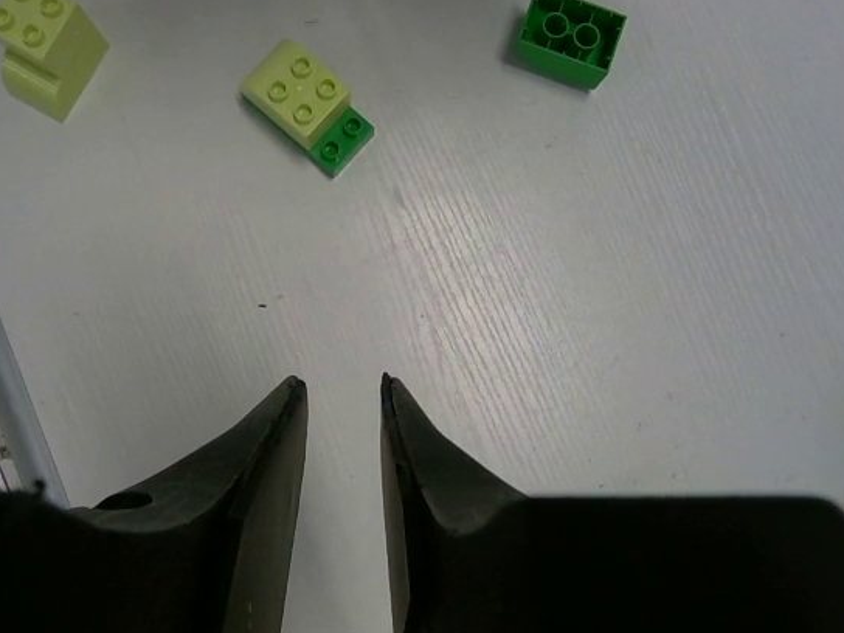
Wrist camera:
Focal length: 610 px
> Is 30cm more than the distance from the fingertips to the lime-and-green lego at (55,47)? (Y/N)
Y.
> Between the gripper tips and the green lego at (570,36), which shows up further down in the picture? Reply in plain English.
In the picture, the gripper tips appear further down.
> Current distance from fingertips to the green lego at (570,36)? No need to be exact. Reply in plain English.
24cm away.
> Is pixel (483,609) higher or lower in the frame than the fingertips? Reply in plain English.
In the frame, pixel (483,609) appears lower than the fingertips.
